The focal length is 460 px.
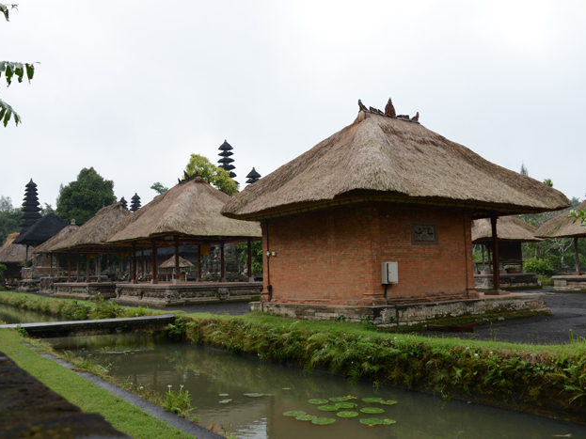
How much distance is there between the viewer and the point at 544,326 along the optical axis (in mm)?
10472

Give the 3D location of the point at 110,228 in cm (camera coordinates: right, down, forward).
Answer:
(-993, 51, 2484)

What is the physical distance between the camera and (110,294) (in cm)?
2576

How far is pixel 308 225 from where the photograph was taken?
1219 cm

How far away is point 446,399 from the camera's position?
21.9 feet

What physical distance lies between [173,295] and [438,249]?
453 inches

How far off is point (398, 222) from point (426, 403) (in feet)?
16.4

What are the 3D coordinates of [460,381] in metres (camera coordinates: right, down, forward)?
(2.34, 2.27, 6.54)

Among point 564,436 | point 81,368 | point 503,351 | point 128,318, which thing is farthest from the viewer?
point 128,318

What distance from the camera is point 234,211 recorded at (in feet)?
43.6

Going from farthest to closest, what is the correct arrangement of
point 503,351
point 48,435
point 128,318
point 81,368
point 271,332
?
1. point 128,318
2. point 271,332
3. point 81,368
4. point 503,351
5. point 48,435

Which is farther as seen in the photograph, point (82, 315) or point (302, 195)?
point (82, 315)

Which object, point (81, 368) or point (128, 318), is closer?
point (81, 368)

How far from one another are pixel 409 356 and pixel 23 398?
6.57m

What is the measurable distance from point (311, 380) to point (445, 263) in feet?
16.9

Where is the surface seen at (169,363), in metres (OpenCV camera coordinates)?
(-2.75, 3.21, 10.22)

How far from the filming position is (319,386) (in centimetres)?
794

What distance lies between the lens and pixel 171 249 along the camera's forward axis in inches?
1594

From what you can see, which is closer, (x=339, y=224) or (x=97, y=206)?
(x=339, y=224)

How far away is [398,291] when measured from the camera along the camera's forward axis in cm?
1082

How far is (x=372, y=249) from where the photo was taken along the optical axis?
34.2ft

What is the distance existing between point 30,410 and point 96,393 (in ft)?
16.7

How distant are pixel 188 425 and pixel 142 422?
1.66 ft
